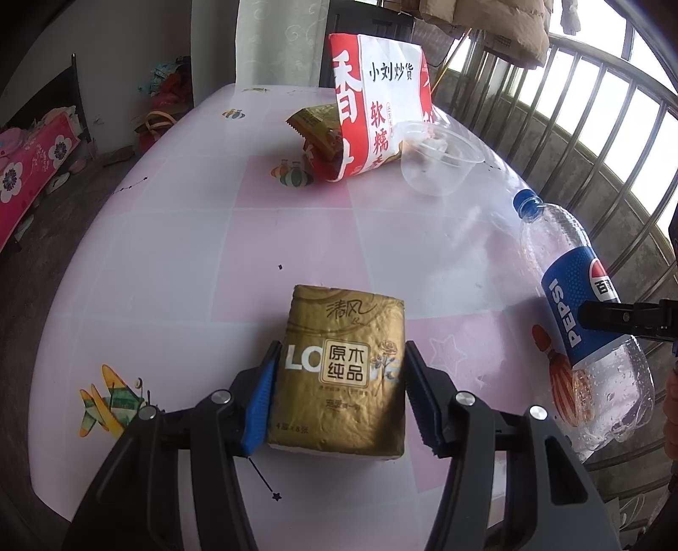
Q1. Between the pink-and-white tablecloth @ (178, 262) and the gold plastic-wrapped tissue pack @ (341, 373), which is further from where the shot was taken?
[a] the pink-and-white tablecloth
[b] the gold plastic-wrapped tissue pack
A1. a

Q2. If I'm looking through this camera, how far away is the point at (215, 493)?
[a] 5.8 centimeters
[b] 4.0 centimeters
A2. b

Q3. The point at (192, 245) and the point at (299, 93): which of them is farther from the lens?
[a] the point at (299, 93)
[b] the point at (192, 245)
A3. a

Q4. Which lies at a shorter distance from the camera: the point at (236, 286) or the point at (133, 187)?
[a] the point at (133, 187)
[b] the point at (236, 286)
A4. b

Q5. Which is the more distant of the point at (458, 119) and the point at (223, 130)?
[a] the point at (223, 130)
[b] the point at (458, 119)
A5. b

